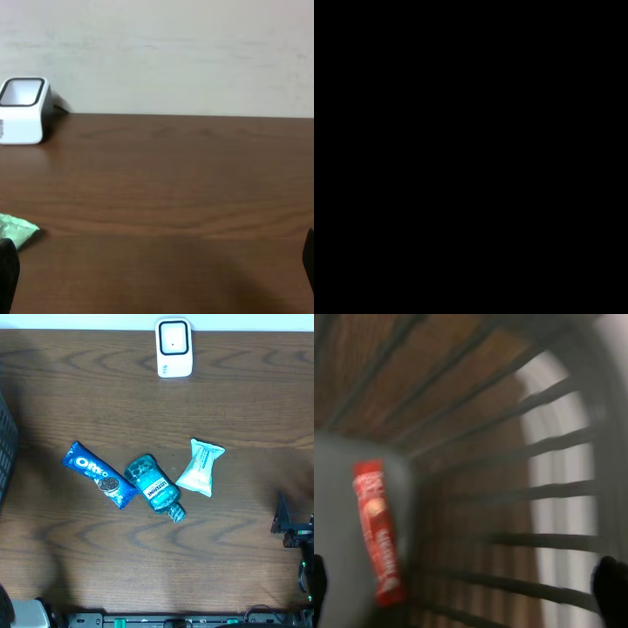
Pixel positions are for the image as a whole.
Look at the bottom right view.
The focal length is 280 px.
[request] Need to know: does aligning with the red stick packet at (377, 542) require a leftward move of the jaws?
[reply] yes
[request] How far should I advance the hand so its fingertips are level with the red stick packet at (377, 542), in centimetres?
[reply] The red stick packet at (377, 542): 16.5 cm.
